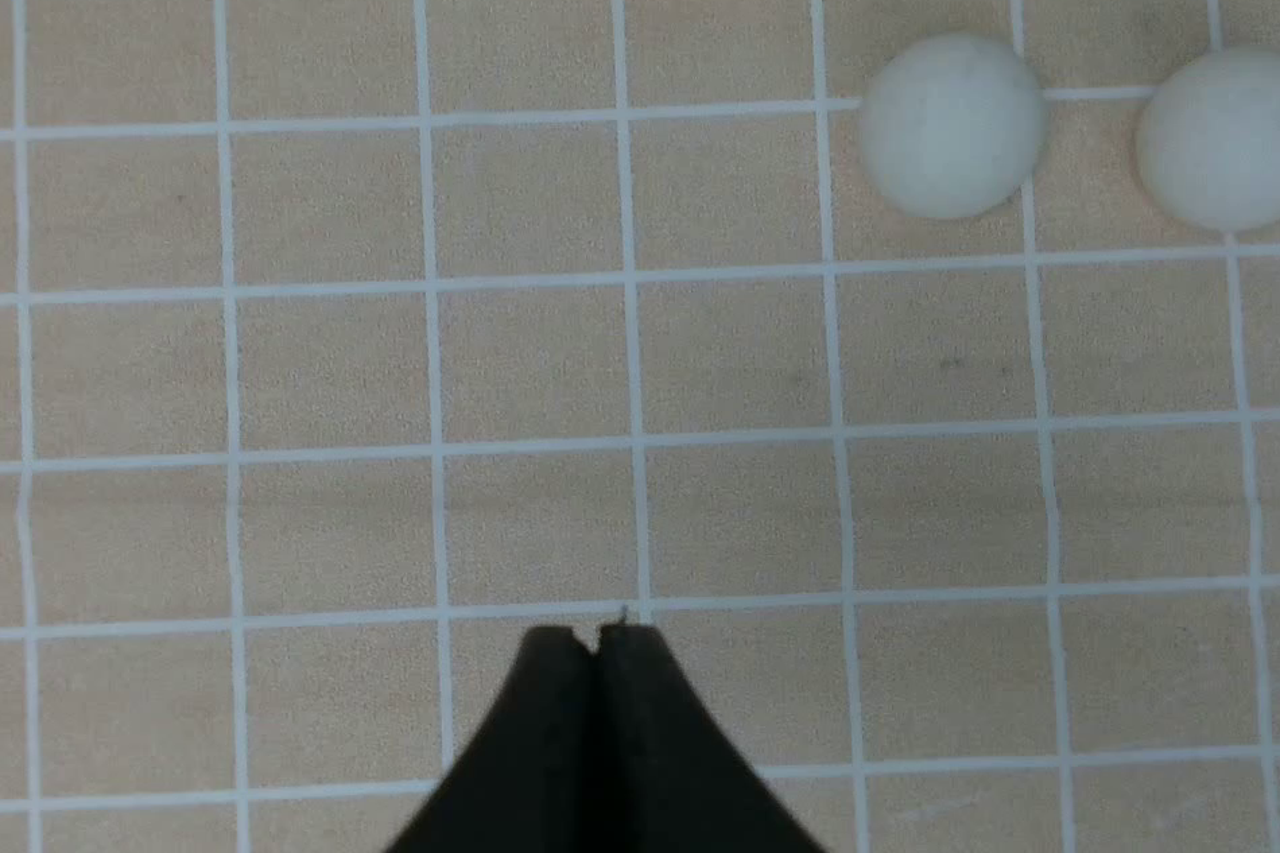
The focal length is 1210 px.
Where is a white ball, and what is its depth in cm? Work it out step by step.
Location: (1240, 119)
Edges: (1237, 49), (1237, 229)
Apparent size = 229 - 49 = 180 px
Physical size ≈ 3.8 cm
Distance = focal length · physical size / apparent size = 1210 · 3.8 / 180 = 25.5 cm
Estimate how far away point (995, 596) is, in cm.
28.6
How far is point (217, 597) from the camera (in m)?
0.284
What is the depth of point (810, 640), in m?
0.285
